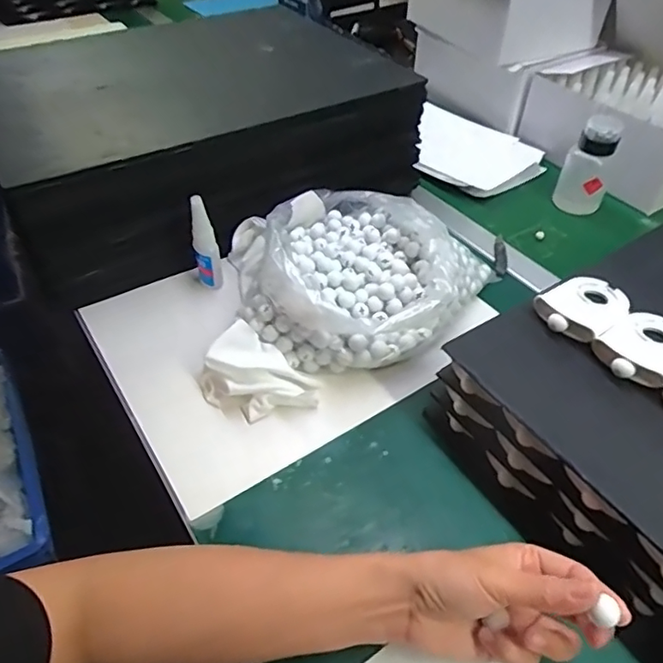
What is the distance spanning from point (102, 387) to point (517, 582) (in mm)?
906

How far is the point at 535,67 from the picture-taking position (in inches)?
31.20

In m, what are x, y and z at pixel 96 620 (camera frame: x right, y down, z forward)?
(-0.139, 0.171, 0.319)

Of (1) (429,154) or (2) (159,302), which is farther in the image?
(1) (429,154)

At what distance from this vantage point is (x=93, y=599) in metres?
0.32

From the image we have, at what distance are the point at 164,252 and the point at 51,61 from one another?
0.895 ft

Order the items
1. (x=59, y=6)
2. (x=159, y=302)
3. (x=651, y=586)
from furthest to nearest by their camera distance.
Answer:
(x=59, y=6) → (x=159, y=302) → (x=651, y=586)

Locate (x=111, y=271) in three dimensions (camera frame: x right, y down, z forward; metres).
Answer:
(-0.229, -0.063, 0.563)

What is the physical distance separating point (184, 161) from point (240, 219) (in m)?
0.12

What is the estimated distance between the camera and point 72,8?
1.20m

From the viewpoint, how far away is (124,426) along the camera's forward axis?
106.2cm

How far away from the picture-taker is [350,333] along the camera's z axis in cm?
48.9

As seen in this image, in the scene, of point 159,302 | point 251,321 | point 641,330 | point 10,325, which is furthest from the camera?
point 10,325

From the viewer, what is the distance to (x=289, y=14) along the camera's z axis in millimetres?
865

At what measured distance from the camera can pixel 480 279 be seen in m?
0.60

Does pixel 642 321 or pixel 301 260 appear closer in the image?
pixel 642 321

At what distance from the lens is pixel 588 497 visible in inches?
14.75

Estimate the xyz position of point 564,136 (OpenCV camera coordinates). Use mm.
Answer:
(361, -302, 837)

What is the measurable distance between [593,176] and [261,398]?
0.53 meters

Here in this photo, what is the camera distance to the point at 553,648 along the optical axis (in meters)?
0.31

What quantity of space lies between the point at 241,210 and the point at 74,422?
2.119 ft

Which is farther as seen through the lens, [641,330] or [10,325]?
[10,325]

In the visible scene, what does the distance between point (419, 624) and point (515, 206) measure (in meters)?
0.60
